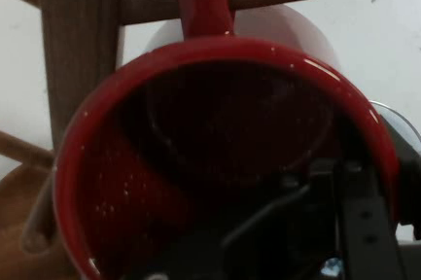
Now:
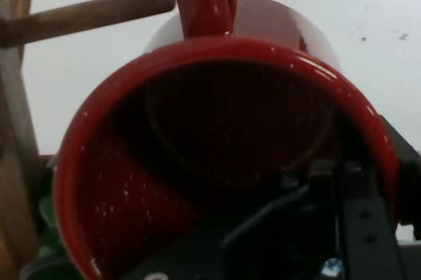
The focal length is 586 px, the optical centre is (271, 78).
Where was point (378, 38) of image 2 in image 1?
out of view
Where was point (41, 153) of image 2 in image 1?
hidden
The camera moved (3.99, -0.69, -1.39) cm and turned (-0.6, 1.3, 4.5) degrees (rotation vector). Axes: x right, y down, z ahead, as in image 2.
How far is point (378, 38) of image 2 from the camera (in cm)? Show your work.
In image 1: out of view, so can't triangulate
Depth by eye ≈ 61.1 cm
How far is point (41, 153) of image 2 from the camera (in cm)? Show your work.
In image 1: hidden, so can't triangulate
Depth by eye ≈ 47.2 cm
